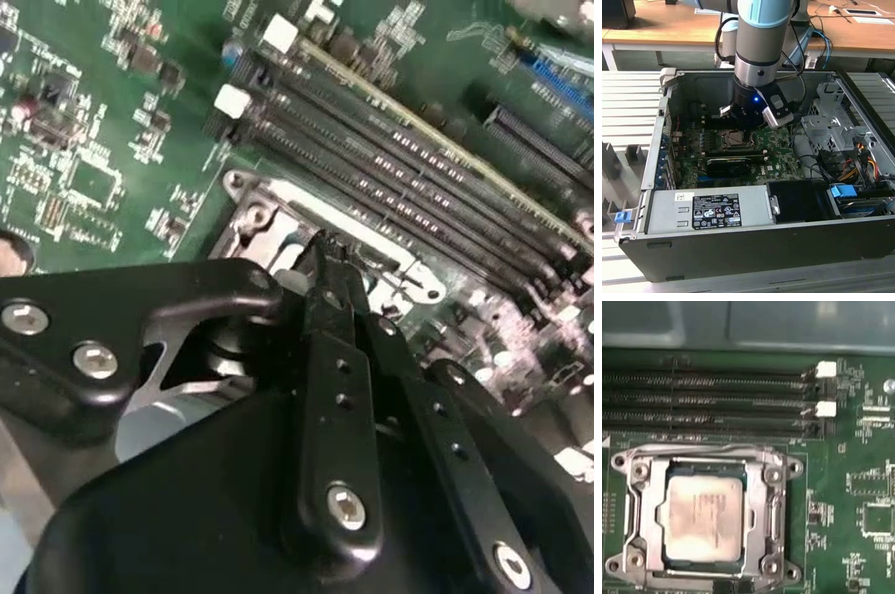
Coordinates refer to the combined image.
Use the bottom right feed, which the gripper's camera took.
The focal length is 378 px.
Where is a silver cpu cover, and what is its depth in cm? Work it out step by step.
Location: (767, 516)
Edge pixels: (625, 515), (784, 519)
Apparent size = sqrt((784 - 625)**2 + (519 - 515)**2) = 159 px
Actual size ~ 8.3 cm
Distance from the camera = focal length * actual size / apparent size = 378 * 8.3 / 159 = 19.7 cm
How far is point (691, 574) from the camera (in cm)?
19.3
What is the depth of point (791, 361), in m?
0.205
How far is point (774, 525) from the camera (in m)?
0.193
